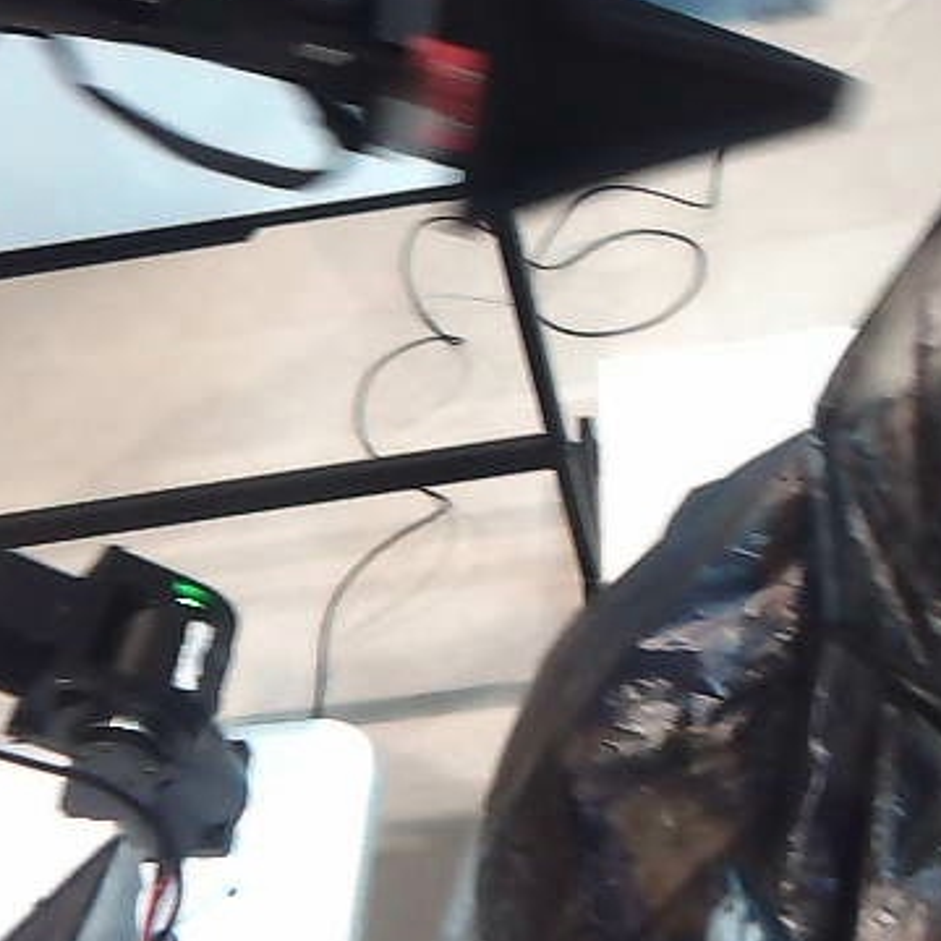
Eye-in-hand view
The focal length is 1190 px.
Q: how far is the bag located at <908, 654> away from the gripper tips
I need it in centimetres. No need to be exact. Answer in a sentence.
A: The bag located at <908, 654> sits 23 centimetres from the gripper's fingertips.
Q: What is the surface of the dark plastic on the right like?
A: It is crumpled and glossy, with creases and patchy bright reflections.
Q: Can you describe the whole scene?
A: The photo looks over a pale floor with thin cables looping across it and a black metal frame in the middle. A shiny, dark, crumpled plastic bag fills much of the right side. At the lower left is a dark mechanical device with a small green light, near a white surface.
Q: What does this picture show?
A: It shows a blurry indoor view of black equipment and a metal frame above a light floor, with dark, shiny plastic close to the camera.
